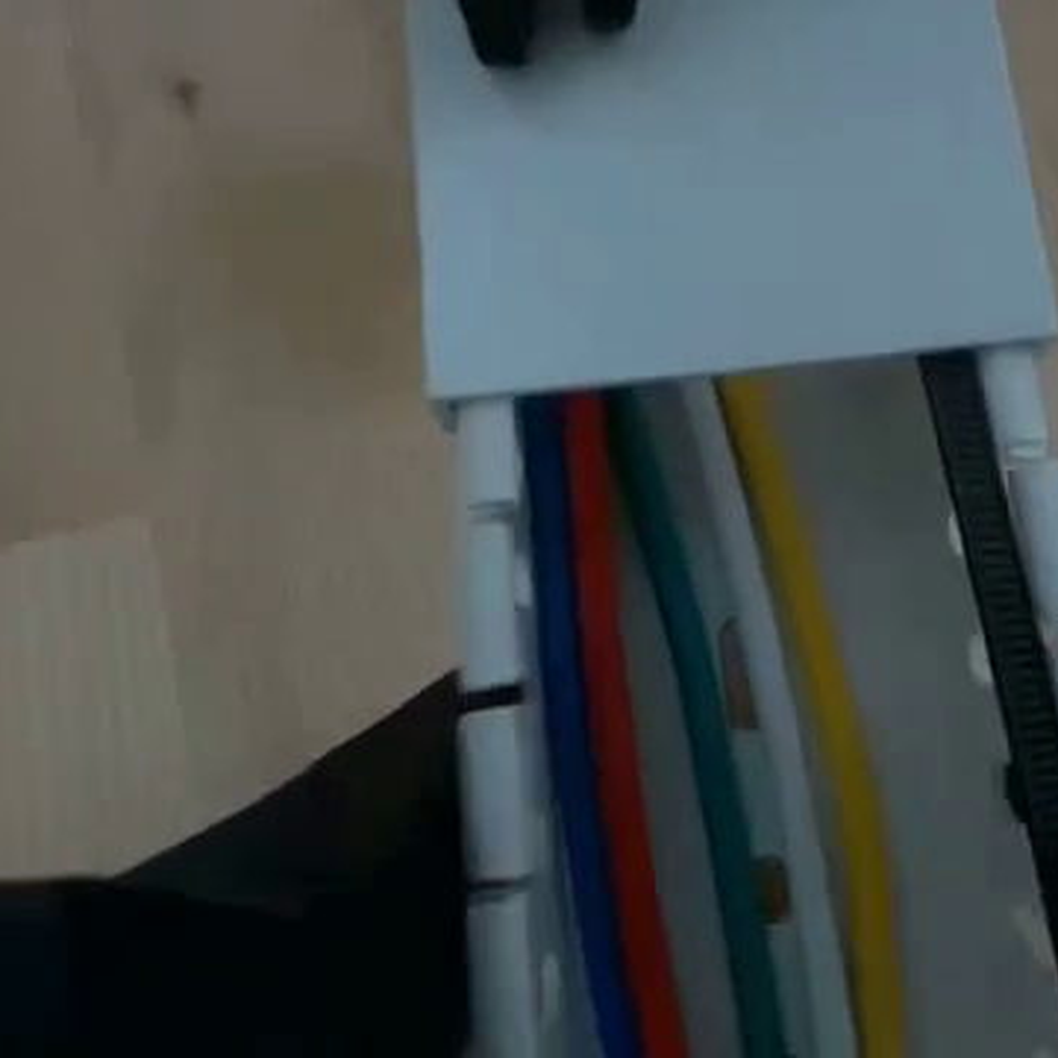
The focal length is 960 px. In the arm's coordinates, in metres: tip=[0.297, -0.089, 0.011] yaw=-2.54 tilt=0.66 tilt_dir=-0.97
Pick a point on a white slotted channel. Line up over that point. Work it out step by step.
White slotted channel: pixel (486, 592)
Spot straight below the gripper: (759, 698)
Error right in the picture ≈ -0.025 m
Error up in the picture ≈ 0.004 m
Picture right, in the arm's axes = (cos(yaw), sin(yaw)) = (cos(-2.54), sin(-2.54)) = (-0.824, -0.566)
Picture up, in the arm's axes = (-sin(yaw), cos(yaw)) = (0.566, -0.824)
Move = error right × picture right + error up × picture up = -0.025 × (-0.824, -0.566) + 0.004 × (0.566, -0.824) = (0.023, 0.011) m
Goal = tip + move = (0.297, -0.089) + (0.023, 0.011) = (0.320, -0.078) m
Distance to move = √(0.023² + 0.011²) = 0.025 m
Lined up before the move (within 0.02 m)? 0.025 ≥ 0.02, so no
